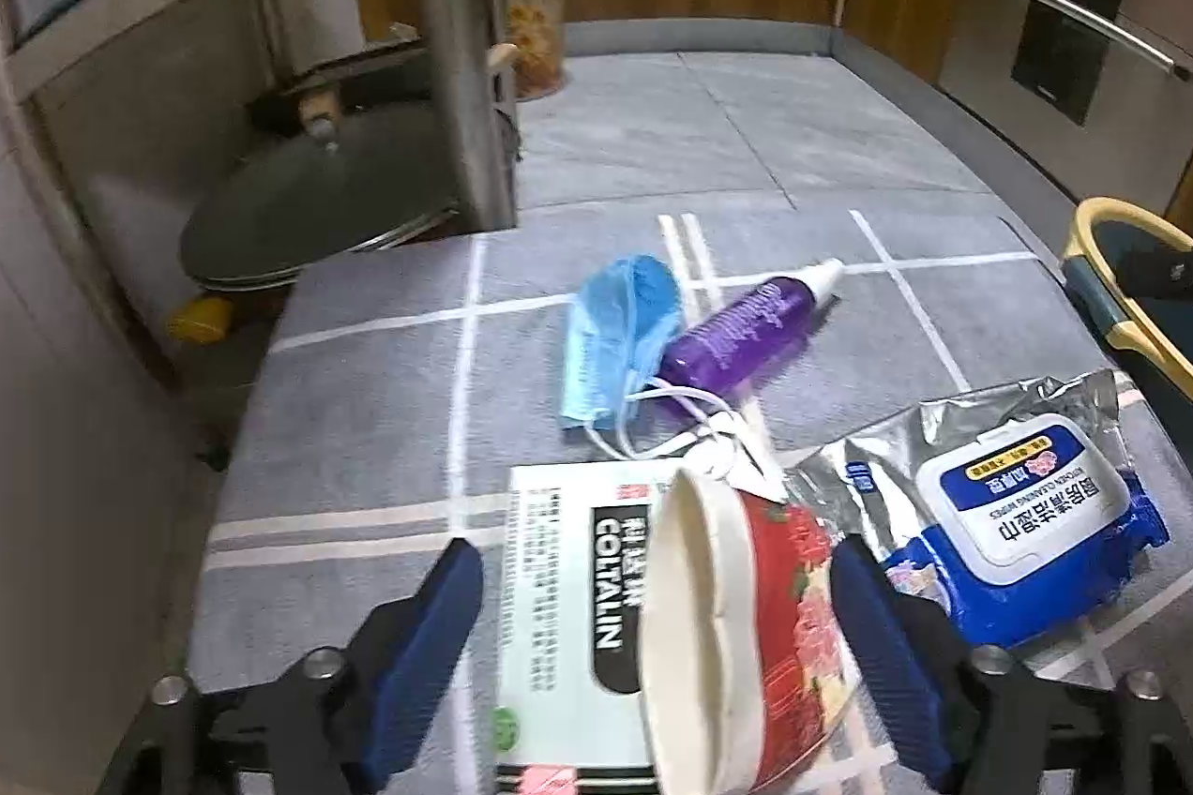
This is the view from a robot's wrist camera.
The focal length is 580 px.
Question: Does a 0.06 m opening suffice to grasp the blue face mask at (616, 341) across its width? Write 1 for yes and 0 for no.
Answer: 1

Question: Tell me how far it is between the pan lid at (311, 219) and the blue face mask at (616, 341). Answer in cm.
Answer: 29.6 cm

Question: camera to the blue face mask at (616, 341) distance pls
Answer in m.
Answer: 0.242 m

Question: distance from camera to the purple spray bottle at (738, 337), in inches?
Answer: 9.7 in

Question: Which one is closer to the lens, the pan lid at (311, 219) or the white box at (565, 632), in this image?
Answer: the white box

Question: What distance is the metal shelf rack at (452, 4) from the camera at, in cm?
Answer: 24.7 cm

